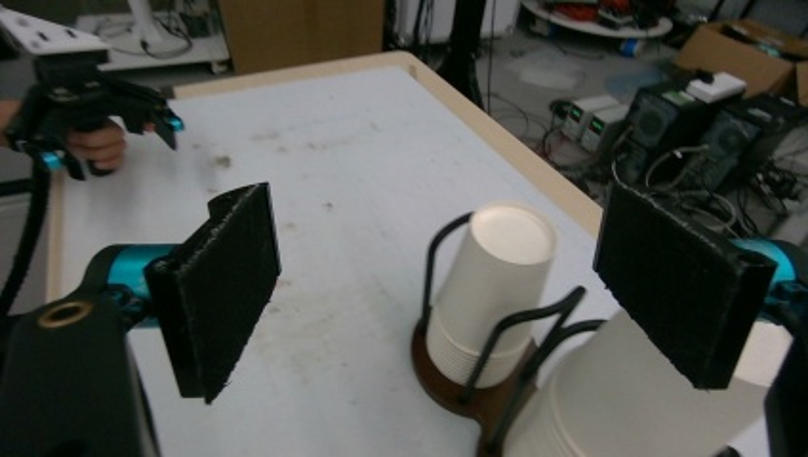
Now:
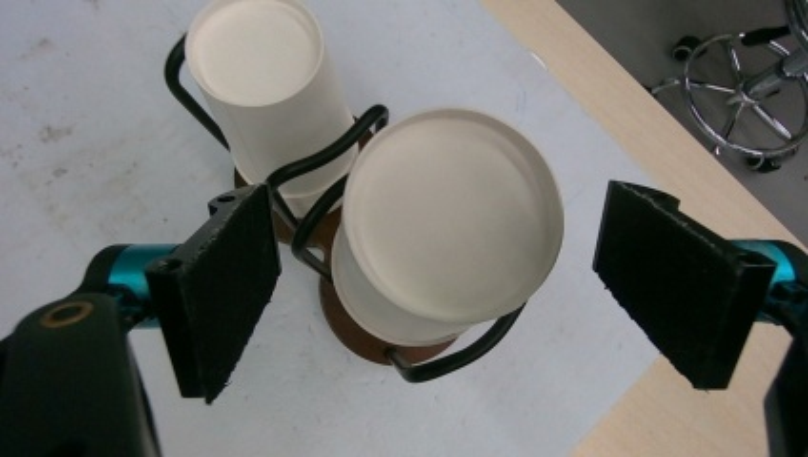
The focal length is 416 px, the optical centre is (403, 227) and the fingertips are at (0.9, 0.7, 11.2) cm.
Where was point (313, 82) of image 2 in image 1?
[545, 263]
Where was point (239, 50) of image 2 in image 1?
[502, 228]
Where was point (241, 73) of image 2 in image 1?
[503, 241]
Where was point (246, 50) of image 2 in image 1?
[506, 229]
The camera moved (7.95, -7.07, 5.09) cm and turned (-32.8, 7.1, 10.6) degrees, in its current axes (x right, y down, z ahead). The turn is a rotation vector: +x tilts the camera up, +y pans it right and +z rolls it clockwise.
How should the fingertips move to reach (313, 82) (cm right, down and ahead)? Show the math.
Match in image 1: (545, 263)
Lens distortion: small
Corrected for the turn = (545, 263) rotated by (32.8, -7.1, -10.6) degrees = (485, -15)
Parallax in x = 485 − 313 = 172 px
Pixels from centre = 485 − 403 = 82 px
Depth = (focal length × move right − pixels from centre × move ahead) / parallax = (416 × 7.95 − 82 × 5.09) / 172 = (3307.2 − 417.38) / 172 = 2889.82 / 172 = 16.8 cm
Right of the camera = (x − centre x) × depth / focal length = (313 − 403) × 16.8 / 416 = -3.6 cm
Down from the camera = (y − centre y) × depth / focal length = (82 − 227) × 16.8 / 416 = -5.9 cm
From the fingertips = (right, down, depth) − fingertips = (-3.6, -5.9, 16.8) − (0.9, 0.7, 11.2) = (-4.5, -6.6, 5.6) cm
Between the fingers? no
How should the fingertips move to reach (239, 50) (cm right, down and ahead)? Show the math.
Match in image 1: (502, 228)
Lens distortion: small
Corrected for the turn = (502, 228) rotated by (32.8, -7.1, -10.6) degrees = (435, -54)
Parallax in x = 435 − 239 = 196 px
Pixels from centre = 435 − 403 = 32 px
Depth = (focal length × move right − pixels from centre × move ahead) / parallax = (416 × 7.95 − 32 × 5.09) / 196 = (3307.2 − 162.88) / 196 = 3144.32 / 196 = 16.0 cm
Right of the camera = (x − centre x) × depth / focal length = (239 − 403) × 16.0 / 416 = -6.3 cm
Down from the camera = (y − centre y) × depth / focal length = (50 − 227) × 16.0 / 416 = -6.8 cm
From the fingertips = (right, down, depth) − fingertips = (-6.3, -6.8, 16.0) − (0.9, 0.7, 11.2) = (-7.2, -7.5, 4.8) cm
Between the fingers? no
